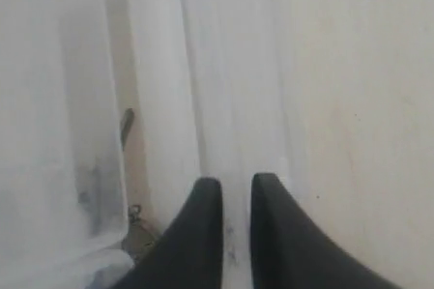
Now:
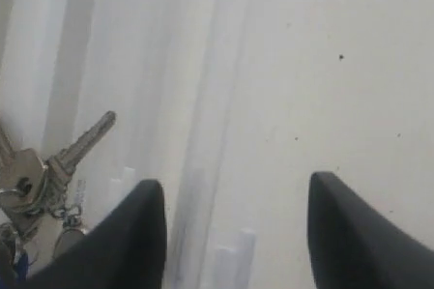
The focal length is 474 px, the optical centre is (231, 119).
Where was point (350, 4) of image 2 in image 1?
out of view
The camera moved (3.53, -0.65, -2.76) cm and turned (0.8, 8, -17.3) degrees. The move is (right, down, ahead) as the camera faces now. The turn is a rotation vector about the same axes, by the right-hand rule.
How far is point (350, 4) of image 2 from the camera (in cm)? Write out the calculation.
Same point in image 1: out of view, so can't triangulate
Depth ≈ 25.0 cm
